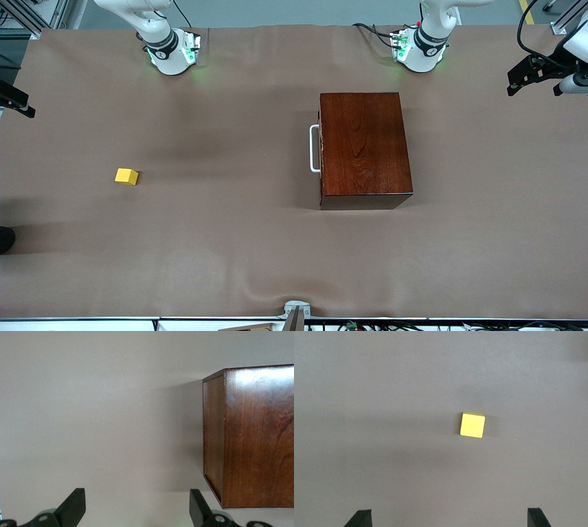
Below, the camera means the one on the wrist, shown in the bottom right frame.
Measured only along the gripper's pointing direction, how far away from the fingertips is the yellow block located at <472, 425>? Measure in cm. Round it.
About 43 cm
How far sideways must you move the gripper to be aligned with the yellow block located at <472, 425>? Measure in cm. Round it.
3 cm to the right
